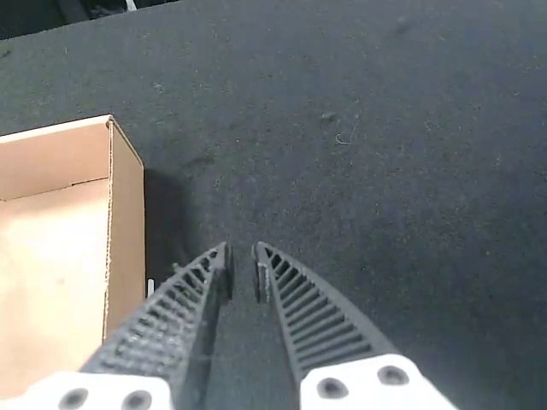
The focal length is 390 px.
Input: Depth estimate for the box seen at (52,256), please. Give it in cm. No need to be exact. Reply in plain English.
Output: The camera sees the box seen at (52,256) at a depth of 28 centimetres.
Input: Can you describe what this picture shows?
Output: A gripper with two dark ribbed fingers and white mounts is above a dark, fabric-like surface, with an open cardboard box on the left.
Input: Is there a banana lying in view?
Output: No, there is no banana in view.
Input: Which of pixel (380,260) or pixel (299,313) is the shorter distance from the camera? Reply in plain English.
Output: Weighing pixel (380,260) against pixel (299,313) for camera distance, the nearer is pixel (299,313).
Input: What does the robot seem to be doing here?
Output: Hovering over a dark surface
